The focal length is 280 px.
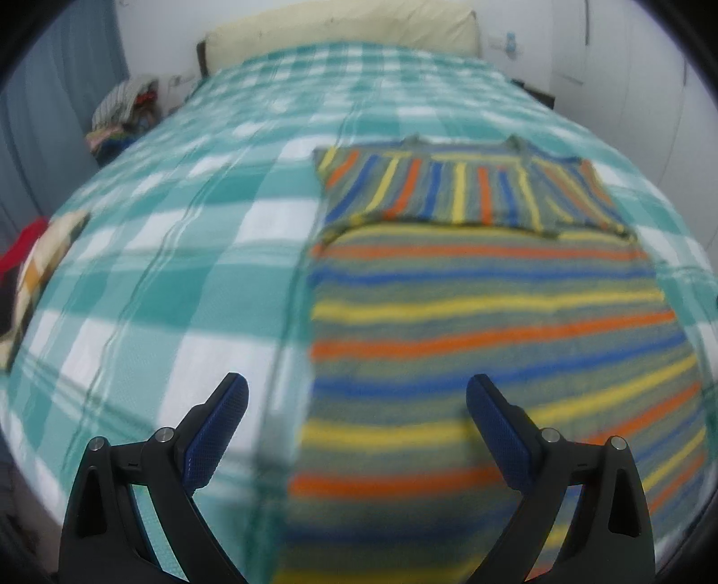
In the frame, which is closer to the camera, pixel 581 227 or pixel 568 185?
pixel 581 227

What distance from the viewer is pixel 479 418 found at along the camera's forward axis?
0.318ft

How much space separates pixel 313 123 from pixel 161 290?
399 mm

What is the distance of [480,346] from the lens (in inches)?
6.07

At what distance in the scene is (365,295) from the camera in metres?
0.185

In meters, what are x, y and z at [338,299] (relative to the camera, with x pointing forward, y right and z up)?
(0.185, -0.011, -0.001)

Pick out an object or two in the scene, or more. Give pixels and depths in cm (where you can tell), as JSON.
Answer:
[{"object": "grey-green ground", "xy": [485, 324], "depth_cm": 16.3}, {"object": "teal-and-white checked bedspread", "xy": [179, 251], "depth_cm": 24.0}, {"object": "cream padded headboard", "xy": [340, 32]}]

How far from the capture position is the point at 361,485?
11.3cm

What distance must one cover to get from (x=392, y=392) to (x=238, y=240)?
191mm

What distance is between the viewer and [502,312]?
167mm

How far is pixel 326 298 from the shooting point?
186 mm

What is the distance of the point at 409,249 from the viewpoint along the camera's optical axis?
0.685 feet

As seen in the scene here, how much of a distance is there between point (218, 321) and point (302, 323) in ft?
0.211

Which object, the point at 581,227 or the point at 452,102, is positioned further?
the point at 452,102

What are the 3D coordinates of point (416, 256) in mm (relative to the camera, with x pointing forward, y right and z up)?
(204, 47, 31)

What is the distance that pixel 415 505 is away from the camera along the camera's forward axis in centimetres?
10.4

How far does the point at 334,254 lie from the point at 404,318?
7.6 centimetres

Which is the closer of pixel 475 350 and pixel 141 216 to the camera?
pixel 475 350
